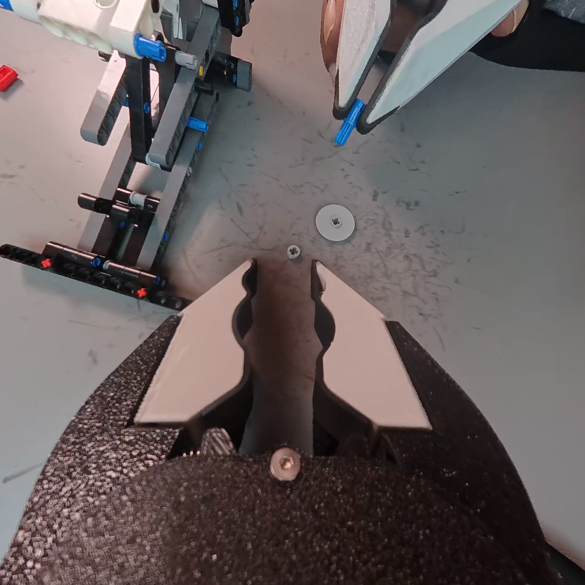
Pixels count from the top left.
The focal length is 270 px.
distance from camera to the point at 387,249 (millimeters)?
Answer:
around 165 mm
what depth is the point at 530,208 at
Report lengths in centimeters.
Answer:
around 18.2 cm
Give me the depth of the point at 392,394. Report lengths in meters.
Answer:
around 0.070 m
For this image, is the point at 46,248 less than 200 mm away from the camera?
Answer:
yes
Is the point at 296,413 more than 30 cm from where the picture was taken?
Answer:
no
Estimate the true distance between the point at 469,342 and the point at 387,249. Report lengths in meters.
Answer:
around 0.071 m
